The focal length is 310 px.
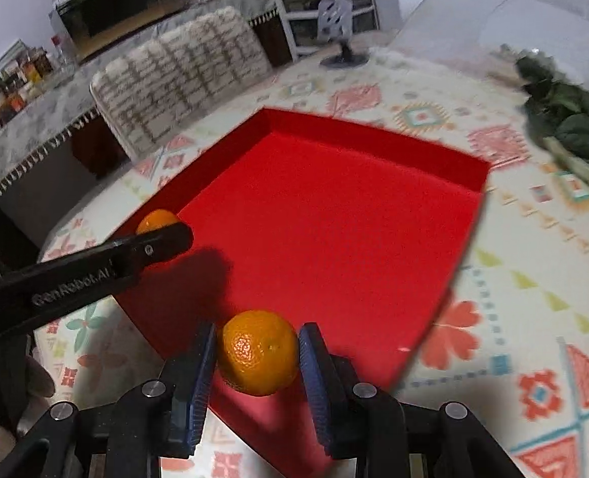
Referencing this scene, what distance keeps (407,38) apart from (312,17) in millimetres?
1087

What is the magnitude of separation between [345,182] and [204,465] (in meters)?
0.22

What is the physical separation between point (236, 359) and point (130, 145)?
0.56 meters

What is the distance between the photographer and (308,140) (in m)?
0.30

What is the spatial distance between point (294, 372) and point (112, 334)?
0.531 feet

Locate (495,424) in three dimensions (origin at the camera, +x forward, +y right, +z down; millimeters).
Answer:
(116, 109, 93)

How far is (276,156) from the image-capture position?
292mm

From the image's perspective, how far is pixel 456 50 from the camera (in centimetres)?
34.6

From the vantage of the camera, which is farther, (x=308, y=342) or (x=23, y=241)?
(x=23, y=241)

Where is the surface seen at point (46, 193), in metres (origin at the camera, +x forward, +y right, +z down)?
(1.171, -1.217, -0.241)

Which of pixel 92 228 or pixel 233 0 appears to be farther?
pixel 233 0

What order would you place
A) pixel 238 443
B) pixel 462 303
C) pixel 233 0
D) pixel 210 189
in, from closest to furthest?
pixel 238 443 < pixel 462 303 < pixel 210 189 < pixel 233 0

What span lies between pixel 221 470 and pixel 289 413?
0.05m

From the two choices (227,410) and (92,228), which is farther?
(92,228)

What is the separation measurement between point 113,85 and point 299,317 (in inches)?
21.72

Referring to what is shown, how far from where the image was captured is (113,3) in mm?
768

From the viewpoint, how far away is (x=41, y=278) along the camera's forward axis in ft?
0.27

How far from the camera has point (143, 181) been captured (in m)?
0.33

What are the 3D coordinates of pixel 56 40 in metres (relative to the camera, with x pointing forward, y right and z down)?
(0.901, -1.059, -0.957)

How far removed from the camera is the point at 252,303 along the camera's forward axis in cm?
19.2

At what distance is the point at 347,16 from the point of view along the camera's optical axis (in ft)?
1.24

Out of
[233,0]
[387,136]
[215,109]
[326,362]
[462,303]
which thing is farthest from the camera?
[233,0]

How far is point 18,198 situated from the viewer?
1.07 m
